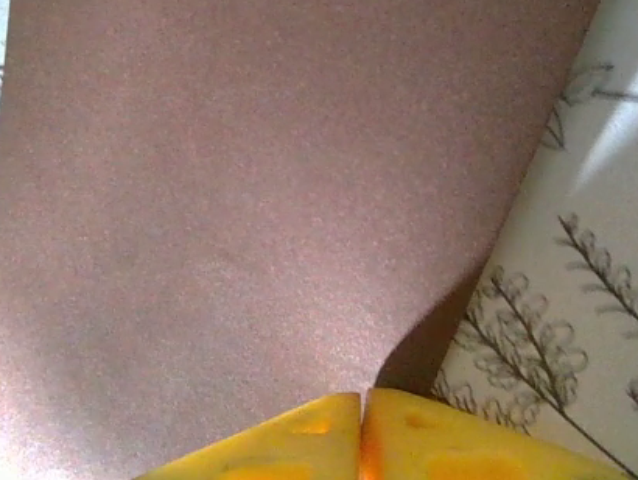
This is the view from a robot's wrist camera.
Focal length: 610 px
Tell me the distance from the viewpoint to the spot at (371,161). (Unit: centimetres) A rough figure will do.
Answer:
8 centimetres
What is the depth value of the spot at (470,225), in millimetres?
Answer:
78 millimetres
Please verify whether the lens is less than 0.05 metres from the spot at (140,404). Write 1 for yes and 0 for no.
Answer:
0
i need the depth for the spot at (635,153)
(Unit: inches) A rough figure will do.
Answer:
3 inches
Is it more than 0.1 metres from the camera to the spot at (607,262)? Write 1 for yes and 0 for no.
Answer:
0
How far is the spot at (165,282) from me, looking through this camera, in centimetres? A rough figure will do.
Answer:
11 centimetres
